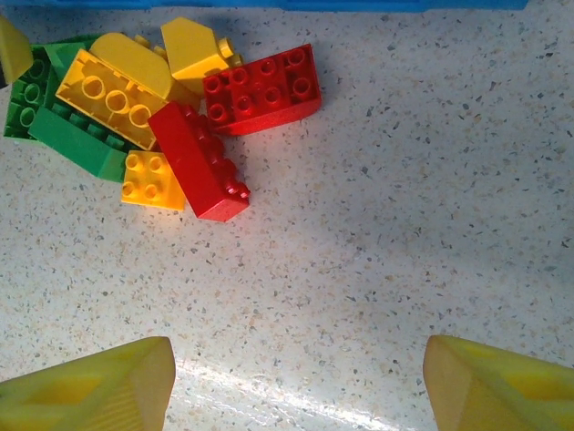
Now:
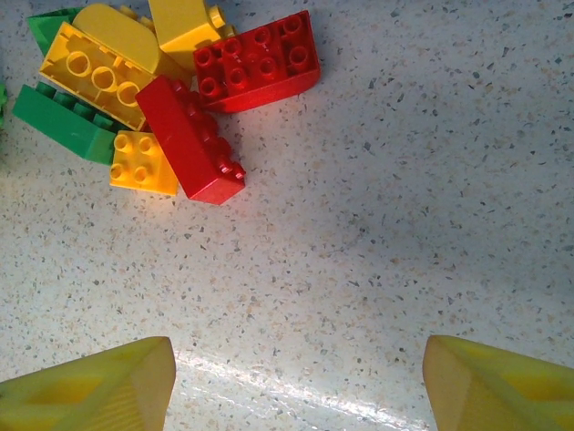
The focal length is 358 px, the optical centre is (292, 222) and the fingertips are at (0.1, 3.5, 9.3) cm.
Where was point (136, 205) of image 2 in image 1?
[145, 220]
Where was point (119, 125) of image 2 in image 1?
[130, 145]
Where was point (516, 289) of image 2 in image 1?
[501, 306]
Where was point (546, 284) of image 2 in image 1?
[529, 302]
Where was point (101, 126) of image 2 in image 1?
[113, 146]
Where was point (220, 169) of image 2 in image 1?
[227, 190]
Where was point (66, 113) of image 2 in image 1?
[79, 133]
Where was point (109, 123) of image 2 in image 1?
[121, 143]
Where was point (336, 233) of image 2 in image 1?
[335, 251]
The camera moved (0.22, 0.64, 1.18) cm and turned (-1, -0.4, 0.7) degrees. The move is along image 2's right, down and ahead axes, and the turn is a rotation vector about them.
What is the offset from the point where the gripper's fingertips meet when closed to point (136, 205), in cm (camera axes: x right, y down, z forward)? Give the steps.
In image 1: (145, 220)
Lens distortion: small
Corrected for the turn = (145, 220) rotated by (1, 0.4, -0.7) degrees = (148, 216)
Shift in x = 148 - 136 = 12 px
Pixels from centre = 148 - 292 = -144 px
Depth = (focal length · move right - pixels from centre · move ahead) / shift = (358 · 0.22 - (-144) · 1.18) / 12 = (78.76 - (-169.92)) / 12 = 248.68 / 12 = 20.7 cm
Right of the camera = (x - centre x) · depth / focal length = (136 - 292) · 20.7 / 358 = -9.0 cm
Down from the camera = (y - centre y) · depth / focal length = (205 - 222) · 20.7 / 358 = -1.0 cm
Offset = (right, down, depth) - fingertips = (-9.0, -1.0, 20.7) - (0.1, 3.5, 9.3) = (-9.1, -4.5, 11.4) cm
Between the fingers? no
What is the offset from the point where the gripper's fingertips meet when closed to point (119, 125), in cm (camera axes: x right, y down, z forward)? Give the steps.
In image 1: (130, 145)
Lens distortion: small
Corrected for the turn = (130, 145) rotated by (1, 0.4, -0.7) degrees = (131, 141)
Shift in y = 141 - 125 = 16 px
Pixels from centre = 141 - 222 = -81 px
Depth = (focal length · move down - pixels from centre · move ahead) / shift = (358 · 0.64 - (-81) · 1.18) / 16 = (229.12 - (-95.58)) / 16 = 324.7 / 16 = 20.3 cm
Right of the camera = (x - centre x) · depth / focal length = (119 - 292) · 20.3 / 358 = -9.8 cm
Down from the camera = (y - centre y) · depth / focal length = (125 - 222) · 20.3 / 358 = -5.5 cm
Offset = (right, down, depth) - fingertips = (-9.8, -5.5, 20.3) - (0.1, 3.5, 9.3) = (-9.9, -9.0, 11.0) cm
Between the fingers? no
